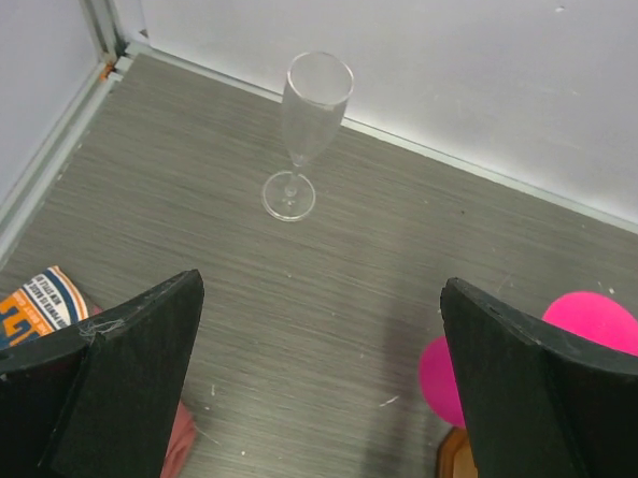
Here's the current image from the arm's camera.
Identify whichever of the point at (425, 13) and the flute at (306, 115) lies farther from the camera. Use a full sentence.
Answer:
Between the point at (425, 13) and the flute at (306, 115), the more distant from the lens is the point at (425, 13).
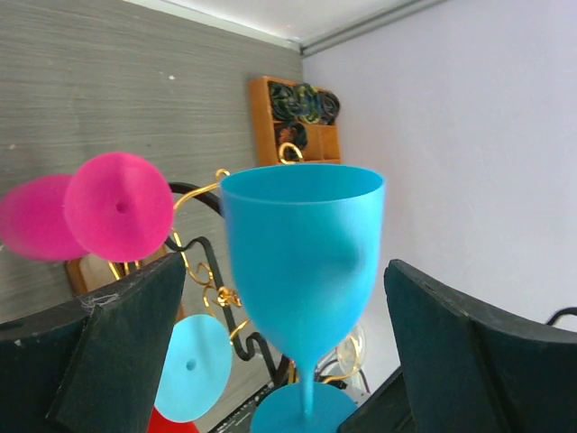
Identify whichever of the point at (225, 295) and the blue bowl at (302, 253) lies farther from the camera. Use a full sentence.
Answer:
Between the point at (225, 295) and the blue bowl at (302, 253), the more distant from the lens is the point at (225, 295).
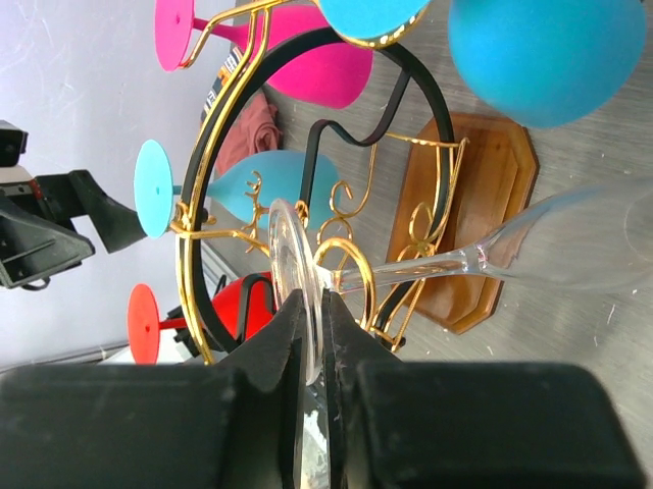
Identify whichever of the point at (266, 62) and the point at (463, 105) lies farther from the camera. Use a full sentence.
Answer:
Between the point at (266, 62) and the point at (463, 105), the more distant from the lens is the point at (463, 105).
